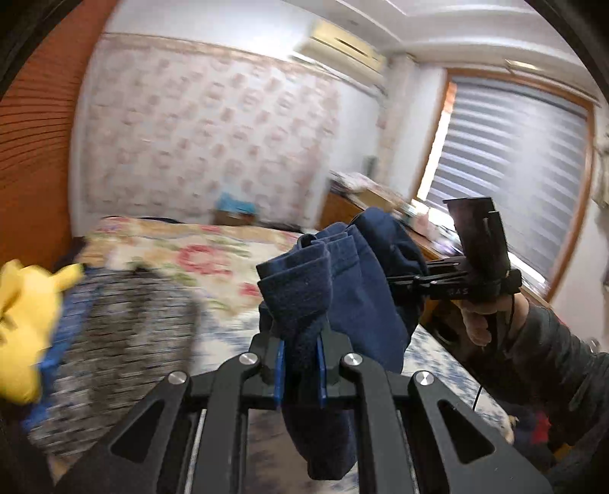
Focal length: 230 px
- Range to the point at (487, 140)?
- 1288mm
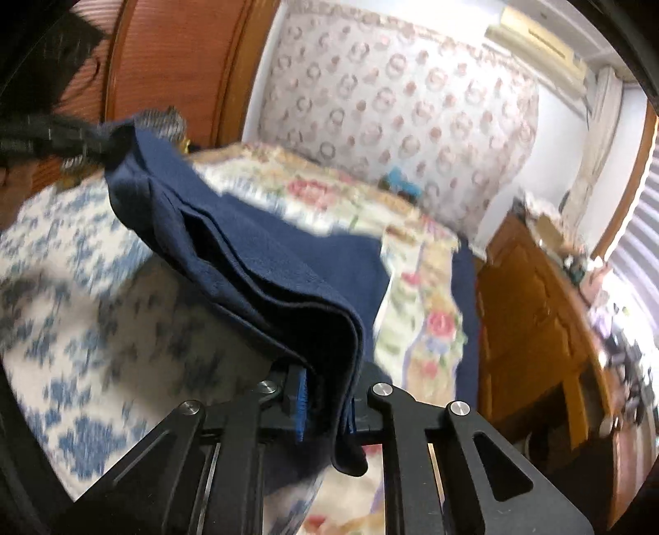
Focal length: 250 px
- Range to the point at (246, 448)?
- 51mm
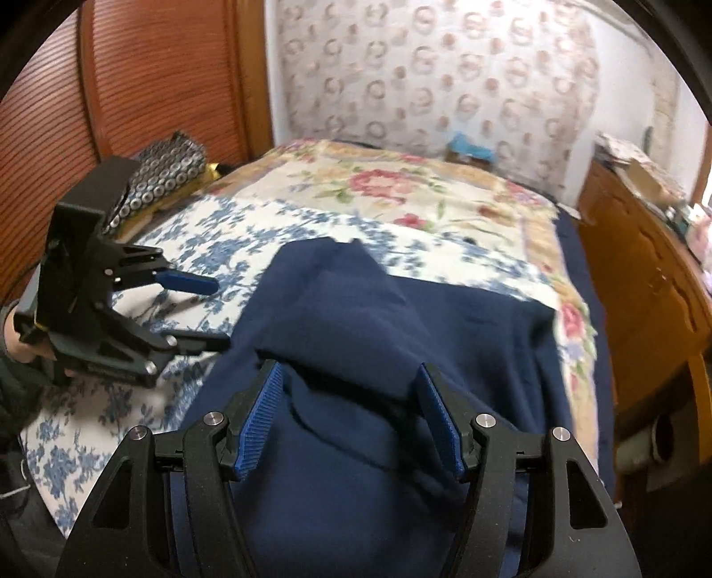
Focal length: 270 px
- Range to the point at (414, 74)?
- 1347mm
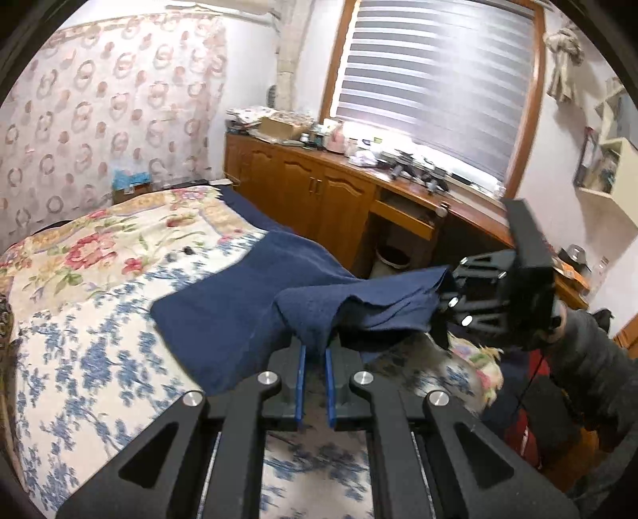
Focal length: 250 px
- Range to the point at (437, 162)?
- 1351mm
